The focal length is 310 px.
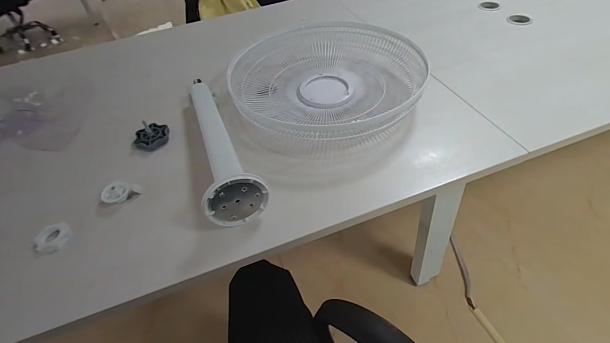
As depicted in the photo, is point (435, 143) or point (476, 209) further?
point (476, 209)

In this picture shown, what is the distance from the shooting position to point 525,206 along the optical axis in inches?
53.14

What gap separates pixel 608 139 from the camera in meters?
1.697

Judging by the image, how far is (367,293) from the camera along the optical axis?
124.8 cm

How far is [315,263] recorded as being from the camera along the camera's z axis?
4.323 feet

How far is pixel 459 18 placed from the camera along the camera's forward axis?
1052 millimetres

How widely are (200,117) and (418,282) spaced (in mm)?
991

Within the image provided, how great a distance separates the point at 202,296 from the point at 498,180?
1.371m

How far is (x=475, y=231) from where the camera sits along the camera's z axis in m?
1.303

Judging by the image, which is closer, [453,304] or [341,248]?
[453,304]

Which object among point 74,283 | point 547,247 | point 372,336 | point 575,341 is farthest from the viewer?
point 547,247

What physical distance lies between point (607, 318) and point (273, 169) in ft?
4.405

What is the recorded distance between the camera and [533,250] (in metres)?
1.242

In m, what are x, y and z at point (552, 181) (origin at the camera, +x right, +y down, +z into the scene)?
(1.116, 0.044, 1.388)

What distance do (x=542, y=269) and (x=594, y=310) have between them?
190 mm

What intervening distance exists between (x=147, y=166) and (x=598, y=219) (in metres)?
1.699

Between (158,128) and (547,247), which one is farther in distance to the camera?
(547,247)

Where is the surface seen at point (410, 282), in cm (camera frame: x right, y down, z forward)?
(41.5, 43.6, 121.2)

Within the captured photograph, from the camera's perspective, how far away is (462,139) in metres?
0.639

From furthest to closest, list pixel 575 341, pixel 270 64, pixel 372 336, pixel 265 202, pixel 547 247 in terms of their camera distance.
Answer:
1. pixel 547 247
2. pixel 575 341
3. pixel 270 64
4. pixel 372 336
5. pixel 265 202

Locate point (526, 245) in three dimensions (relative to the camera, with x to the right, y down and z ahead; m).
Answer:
(0.904, 0.304, 1.256)

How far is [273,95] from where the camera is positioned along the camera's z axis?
2.480 ft

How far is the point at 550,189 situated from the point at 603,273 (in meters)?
0.376
